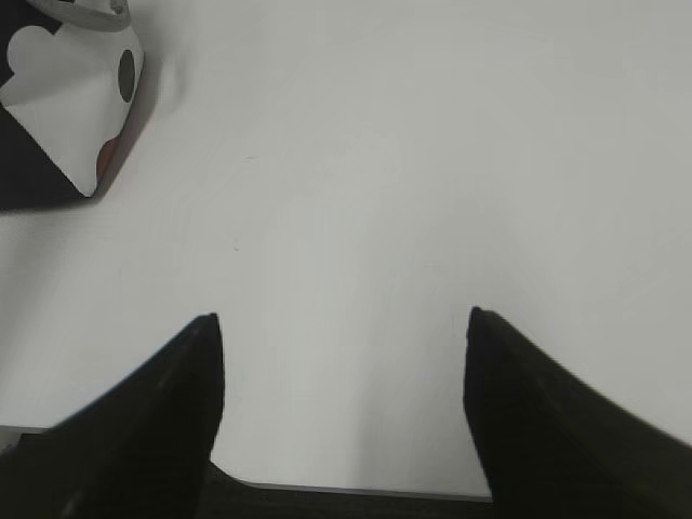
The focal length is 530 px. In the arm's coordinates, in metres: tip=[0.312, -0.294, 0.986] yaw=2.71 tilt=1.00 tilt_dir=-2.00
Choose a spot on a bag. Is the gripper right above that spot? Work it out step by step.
Bag: pixel (70, 56)
Going straight down, the gripper lands at: (341, 492)
Gap right in the image ≈ -0.208 m
Gap up in the image ≈ 0.307 m
Image right, in the arm's axes = (cos(yaw), sin(yaw)) = (cos(2.71), sin(2.71)) = (-0.908, 0.418)
Image up, in the arm's axes = (-sin(yaw), cos(yaw)) = (-0.418, -0.908)
Move = gap right · image right + gap up · image up = -0.208 · (-0.908, 0.418) + 0.307 · (-0.418, -0.908) = (0.061, -0.366) m
Target = tip + move = (0.312, -0.294) + (0.061, -0.366) = (0.373, -0.660) m
Distance to move = √(0.061² + (-0.366)²) = 0.371 m
Lined up (within 0.02 m)? 0.371 ≥ 0.02, so no
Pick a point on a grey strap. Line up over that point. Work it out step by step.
Grey strap: pixel (82, 16)
Going straight down, the gripper lands at: (341, 492)
Gap right in the image ≈ -0.192 m
Gap up in the image ≈ 0.320 m
Image right, in the arm's axes = (cos(yaw), sin(yaw)) = (cos(2.71), sin(2.71)) = (-0.908, 0.418)
Image up, in the arm's axes = (-sin(yaw), cos(yaw)) = (-0.418, -0.908)
Move = gap right · image right + gap up · image up = -0.192 · (-0.908, 0.418) + 0.320 · (-0.418, -0.908) = (0.041, -0.371) m
Target = tip + move = (0.312, -0.294) + (0.041, -0.371) = (0.353, -0.665) m
Distance to move = √(0.041² + (-0.371)²) = 0.373 m
Lined up before moving (within 0.02 m)? 0.373 ≥ 0.02, so no
